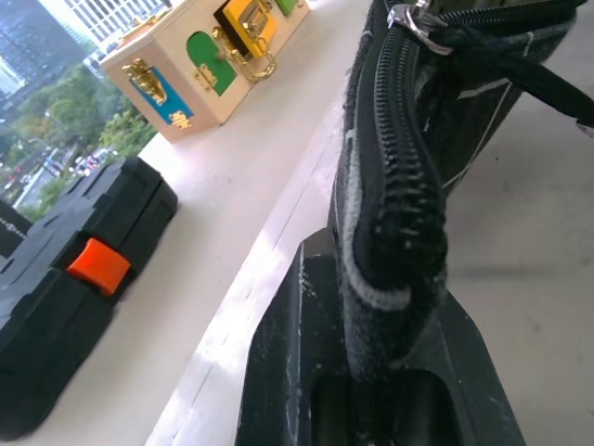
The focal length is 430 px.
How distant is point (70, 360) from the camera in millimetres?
286

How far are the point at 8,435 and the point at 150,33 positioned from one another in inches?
13.39

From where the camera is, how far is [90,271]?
300mm

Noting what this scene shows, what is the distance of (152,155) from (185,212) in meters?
0.186

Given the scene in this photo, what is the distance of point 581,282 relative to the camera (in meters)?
0.143

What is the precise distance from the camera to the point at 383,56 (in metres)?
0.067

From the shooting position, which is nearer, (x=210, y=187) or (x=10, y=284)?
(x=10, y=284)

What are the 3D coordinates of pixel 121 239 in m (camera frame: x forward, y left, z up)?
(0.327, 0.130, -0.012)

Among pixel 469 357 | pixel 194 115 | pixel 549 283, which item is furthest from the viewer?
pixel 194 115

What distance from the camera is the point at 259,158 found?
0.360m

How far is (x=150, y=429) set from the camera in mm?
214

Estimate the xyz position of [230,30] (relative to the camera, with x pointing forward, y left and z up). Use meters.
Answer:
(0.468, 0.072, 0.209)

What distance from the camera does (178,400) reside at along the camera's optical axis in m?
0.216

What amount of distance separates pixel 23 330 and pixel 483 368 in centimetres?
28.4

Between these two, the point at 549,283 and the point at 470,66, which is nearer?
the point at 470,66

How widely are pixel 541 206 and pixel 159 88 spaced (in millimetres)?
395

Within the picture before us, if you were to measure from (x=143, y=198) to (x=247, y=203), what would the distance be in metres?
0.092

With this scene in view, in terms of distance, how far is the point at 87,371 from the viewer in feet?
0.941

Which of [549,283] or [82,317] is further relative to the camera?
[82,317]

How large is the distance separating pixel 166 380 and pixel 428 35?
21.8 cm

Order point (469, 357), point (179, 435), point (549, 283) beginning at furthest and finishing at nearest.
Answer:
point (179, 435), point (549, 283), point (469, 357)

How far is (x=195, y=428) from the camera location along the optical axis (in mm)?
196

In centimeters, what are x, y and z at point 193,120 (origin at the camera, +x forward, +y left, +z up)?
(47.3, 11.2, 11.1)
